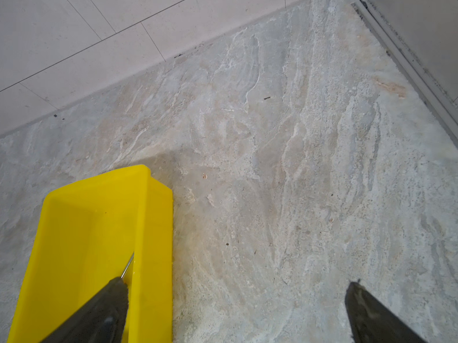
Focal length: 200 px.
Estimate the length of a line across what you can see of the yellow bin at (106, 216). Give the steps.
True size ≈ 19.7 cm
Opposite edges: (31, 253), (171, 254)
Size in pixels = sqrt((171 - 31)^2 + (254 - 253)^2) = 140 px
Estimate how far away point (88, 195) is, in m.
0.312
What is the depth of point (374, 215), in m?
0.242
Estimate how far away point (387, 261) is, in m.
0.222
